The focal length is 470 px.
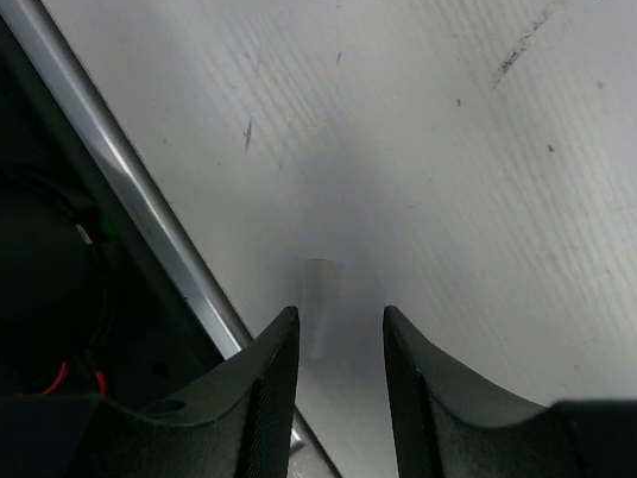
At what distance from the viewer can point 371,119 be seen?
5.30 inches

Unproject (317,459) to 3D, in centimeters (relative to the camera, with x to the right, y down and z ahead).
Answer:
(0.0, 7.8, 16.3)

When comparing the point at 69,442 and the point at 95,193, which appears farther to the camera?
the point at 95,193

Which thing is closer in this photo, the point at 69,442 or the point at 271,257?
the point at 69,442

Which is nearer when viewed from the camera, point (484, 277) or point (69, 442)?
point (69, 442)

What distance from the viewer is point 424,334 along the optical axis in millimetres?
147

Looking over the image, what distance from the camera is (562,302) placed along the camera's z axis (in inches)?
5.40

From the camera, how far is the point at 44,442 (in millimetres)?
33

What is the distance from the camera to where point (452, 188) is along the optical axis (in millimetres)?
135

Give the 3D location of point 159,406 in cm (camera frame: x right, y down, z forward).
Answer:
(-2.5, 2.7, 7.6)

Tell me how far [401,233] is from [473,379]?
0.063 m

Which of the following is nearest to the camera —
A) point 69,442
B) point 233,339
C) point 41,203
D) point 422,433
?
point 69,442

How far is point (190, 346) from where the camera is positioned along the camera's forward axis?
14.9 cm

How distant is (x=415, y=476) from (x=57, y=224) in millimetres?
114

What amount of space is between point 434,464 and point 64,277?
0.114m

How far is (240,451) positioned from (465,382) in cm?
4.2

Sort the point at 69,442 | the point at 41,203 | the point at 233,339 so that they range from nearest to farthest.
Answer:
the point at 69,442 < the point at 41,203 < the point at 233,339

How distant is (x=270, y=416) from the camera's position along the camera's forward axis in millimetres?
89

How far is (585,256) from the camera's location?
0.133 meters

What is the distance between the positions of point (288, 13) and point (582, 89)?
3.30 inches

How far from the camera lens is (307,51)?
13.3 cm

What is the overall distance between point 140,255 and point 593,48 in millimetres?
141

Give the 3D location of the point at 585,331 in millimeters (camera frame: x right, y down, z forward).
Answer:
(82, 28, 138)
